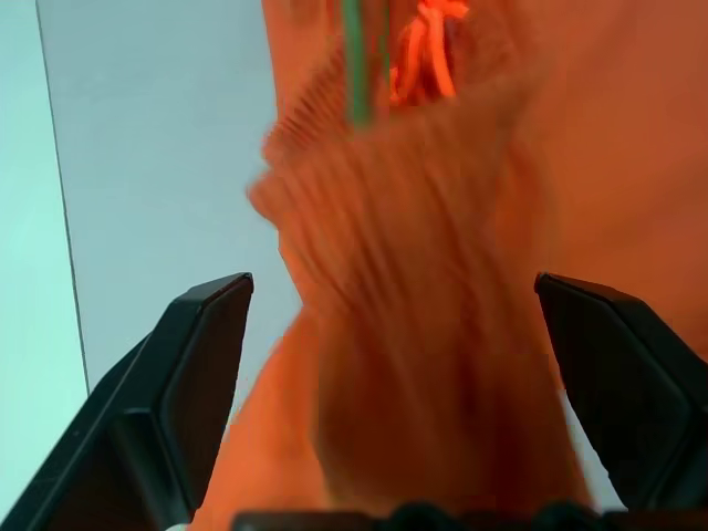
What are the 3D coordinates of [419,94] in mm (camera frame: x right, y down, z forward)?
(24, -60, 150)

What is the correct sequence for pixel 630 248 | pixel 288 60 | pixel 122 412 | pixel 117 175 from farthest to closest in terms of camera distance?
pixel 117 175 → pixel 288 60 → pixel 630 248 → pixel 122 412

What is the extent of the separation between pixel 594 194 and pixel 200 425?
0.525 feet

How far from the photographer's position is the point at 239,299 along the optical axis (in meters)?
0.10

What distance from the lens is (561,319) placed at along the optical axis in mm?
96

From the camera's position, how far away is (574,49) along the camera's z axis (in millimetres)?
176

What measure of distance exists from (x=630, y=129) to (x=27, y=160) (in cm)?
35.0

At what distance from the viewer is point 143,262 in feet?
0.79

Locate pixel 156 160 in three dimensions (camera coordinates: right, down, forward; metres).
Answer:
(-0.114, -0.063, 0.256)

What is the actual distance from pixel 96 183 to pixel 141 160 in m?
0.03

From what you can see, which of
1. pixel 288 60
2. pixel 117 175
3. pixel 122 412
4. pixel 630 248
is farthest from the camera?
pixel 117 175

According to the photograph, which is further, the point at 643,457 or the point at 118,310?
the point at 118,310

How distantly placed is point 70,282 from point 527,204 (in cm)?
25.1

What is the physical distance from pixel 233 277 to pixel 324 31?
144 millimetres

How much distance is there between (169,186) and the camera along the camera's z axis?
9.80 inches

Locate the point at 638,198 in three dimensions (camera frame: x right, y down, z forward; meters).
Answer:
(0.108, -0.026, 0.162)

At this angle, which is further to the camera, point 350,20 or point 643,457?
point 350,20

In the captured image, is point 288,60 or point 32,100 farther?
point 32,100

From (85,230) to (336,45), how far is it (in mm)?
194

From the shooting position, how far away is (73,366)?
241mm

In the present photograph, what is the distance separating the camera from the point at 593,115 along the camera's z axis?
171 mm

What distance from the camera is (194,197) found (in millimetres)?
242

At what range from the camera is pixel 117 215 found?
0.26 metres
